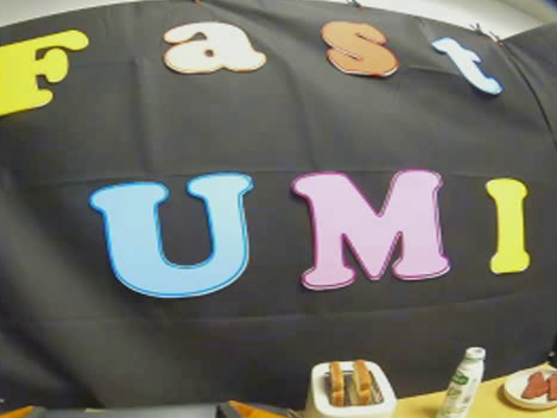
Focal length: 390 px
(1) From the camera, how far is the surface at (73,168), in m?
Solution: 0.735
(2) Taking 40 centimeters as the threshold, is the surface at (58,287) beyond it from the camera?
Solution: Yes.
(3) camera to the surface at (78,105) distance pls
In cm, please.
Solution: 75.3
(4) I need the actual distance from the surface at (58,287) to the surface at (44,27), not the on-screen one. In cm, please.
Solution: 78.0
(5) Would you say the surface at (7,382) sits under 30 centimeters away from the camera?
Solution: No.
